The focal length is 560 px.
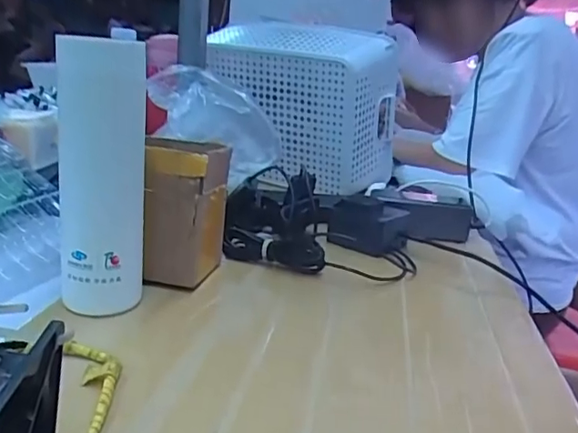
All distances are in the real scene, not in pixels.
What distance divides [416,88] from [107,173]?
197.8 cm

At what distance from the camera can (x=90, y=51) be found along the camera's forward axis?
0.386 meters

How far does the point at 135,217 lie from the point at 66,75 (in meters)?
0.126

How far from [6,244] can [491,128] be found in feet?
2.425

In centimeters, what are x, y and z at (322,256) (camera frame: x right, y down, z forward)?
(3.4, 4.0, 56.0)

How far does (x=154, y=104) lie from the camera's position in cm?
66.6

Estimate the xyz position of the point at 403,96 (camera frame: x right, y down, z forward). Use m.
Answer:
(0.439, -0.459, 2.127)

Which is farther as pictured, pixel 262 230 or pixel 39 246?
pixel 262 230

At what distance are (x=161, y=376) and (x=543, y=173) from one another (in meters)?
0.792

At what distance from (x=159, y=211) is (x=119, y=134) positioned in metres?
0.080

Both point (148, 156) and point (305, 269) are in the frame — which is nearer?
point (148, 156)

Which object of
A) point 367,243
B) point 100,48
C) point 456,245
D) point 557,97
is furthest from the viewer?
point 557,97

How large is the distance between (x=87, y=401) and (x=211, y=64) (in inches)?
24.08

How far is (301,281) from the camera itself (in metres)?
0.576

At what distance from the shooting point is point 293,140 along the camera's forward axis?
0.861 metres

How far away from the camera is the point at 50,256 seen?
1.711 feet

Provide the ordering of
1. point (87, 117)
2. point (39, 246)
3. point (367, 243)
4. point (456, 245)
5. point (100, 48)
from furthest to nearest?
point (456, 245), point (367, 243), point (39, 246), point (87, 117), point (100, 48)

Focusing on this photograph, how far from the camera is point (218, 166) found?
50.3cm

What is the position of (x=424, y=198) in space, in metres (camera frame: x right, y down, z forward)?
(0.181, -0.024, 0.740)

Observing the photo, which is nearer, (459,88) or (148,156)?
(148,156)

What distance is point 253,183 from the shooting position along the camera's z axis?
658 mm

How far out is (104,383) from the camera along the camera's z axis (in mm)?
351

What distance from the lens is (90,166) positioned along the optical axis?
0.456 meters
